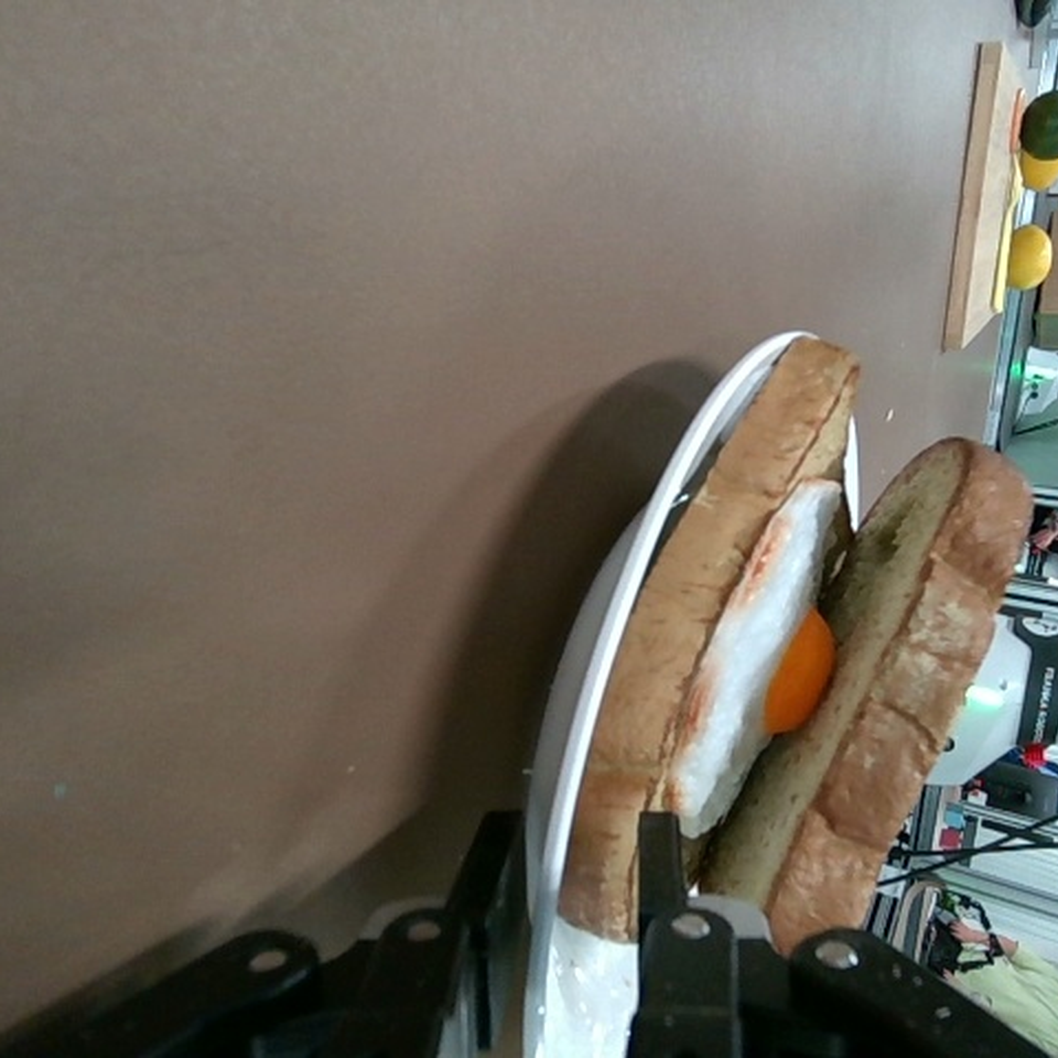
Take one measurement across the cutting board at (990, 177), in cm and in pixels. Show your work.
True size: about 24.1 cm
Edges: (970, 341), (1006, 52)
Size in the image = sqrt((1006 - 970)^2 + (341 - 52)^2) = 291 px
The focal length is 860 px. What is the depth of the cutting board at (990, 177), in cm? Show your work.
Distance = focal length * true size / size in the image = 860 * 24.1 / 291 = 71.2 cm
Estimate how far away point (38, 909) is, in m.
0.093
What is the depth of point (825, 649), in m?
0.204
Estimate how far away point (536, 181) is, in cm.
15.6
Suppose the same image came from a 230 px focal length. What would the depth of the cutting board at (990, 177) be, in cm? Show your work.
Distance = focal length * true size / size in the image = 230 * 24.1 / 291 = 19.0 cm
